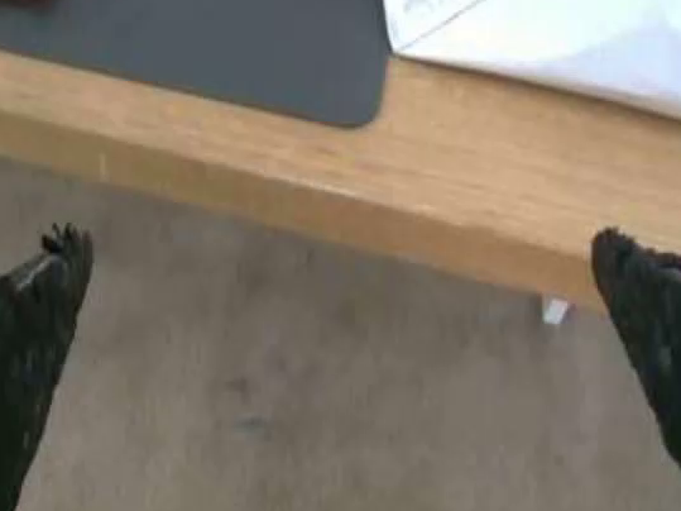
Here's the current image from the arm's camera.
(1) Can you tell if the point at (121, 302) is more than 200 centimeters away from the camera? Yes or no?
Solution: No.
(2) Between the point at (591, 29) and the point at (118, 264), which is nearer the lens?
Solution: The point at (591, 29).
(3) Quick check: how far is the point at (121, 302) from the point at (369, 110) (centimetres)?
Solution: 94.7 centimeters.
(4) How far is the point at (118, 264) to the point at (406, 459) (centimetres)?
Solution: 60.0 centimeters.
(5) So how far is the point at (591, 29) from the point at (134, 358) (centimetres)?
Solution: 94.5 centimeters.
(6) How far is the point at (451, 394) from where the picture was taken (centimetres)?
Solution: 109.5 centimeters.
